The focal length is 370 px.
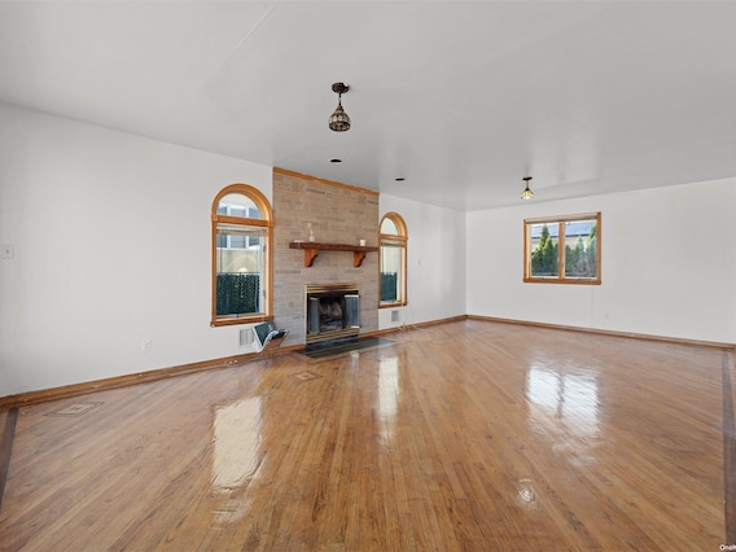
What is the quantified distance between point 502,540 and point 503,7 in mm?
2668

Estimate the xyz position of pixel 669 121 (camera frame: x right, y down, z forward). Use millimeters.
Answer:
(2871, -1482, 3680)

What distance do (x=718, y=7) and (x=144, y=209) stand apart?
4781mm

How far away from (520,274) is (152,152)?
23.9 ft

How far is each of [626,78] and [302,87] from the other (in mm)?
2430

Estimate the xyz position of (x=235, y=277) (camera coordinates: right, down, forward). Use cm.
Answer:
(-179, 3, 487)

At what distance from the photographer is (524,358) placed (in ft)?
17.1

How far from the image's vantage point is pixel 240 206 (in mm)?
4907

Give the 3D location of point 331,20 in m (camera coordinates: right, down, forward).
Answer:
(-0.22, -1.46, 2.10)

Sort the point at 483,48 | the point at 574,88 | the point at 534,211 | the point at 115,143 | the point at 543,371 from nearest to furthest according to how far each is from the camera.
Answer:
the point at 483,48, the point at 574,88, the point at 115,143, the point at 543,371, the point at 534,211

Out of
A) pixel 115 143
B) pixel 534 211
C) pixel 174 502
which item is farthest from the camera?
pixel 534 211

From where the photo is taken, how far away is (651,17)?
2153mm

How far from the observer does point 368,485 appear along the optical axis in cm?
211

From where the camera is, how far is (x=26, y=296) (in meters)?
3.21

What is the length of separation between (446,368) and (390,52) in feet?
11.6

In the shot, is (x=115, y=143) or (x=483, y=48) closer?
(x=483, y=48)

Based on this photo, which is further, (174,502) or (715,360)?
(715,360)

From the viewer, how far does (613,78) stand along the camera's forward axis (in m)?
2.83

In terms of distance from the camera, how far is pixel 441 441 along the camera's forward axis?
8.78 feet

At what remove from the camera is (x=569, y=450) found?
2.59 metres

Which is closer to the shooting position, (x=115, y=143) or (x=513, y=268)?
(x=115, y=143)

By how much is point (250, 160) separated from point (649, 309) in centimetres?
692

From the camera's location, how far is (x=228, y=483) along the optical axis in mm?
2087
